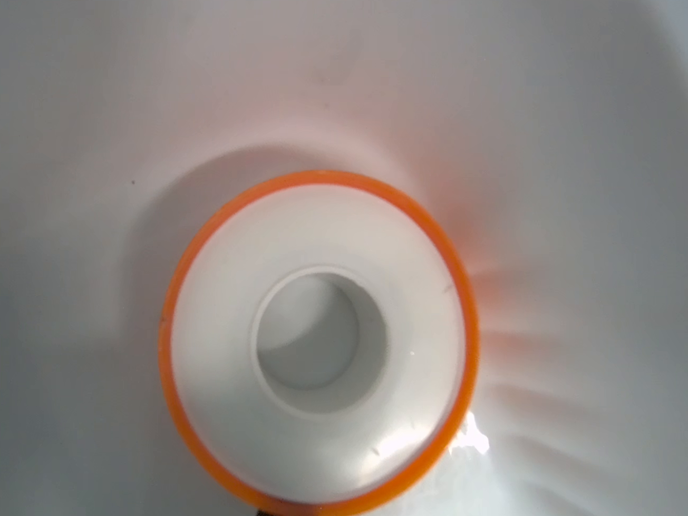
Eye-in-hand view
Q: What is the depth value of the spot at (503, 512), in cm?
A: about 11.3 centimetres
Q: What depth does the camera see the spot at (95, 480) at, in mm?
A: about 84 millimetres
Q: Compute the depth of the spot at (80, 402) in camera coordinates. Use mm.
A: about 83 millimetres
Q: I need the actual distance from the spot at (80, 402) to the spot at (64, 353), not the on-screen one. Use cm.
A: about 1.3 centimetres
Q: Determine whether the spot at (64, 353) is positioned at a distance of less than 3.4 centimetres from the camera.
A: no
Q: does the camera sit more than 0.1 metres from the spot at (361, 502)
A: no
